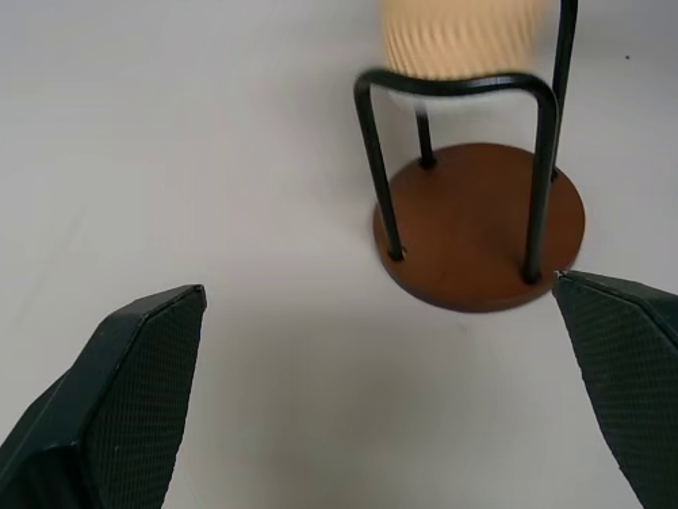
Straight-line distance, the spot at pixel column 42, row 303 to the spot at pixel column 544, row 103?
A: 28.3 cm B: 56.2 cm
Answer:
A
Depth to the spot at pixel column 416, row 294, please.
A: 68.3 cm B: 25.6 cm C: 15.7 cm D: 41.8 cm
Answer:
B
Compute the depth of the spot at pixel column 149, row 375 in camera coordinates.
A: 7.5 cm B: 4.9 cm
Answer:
A
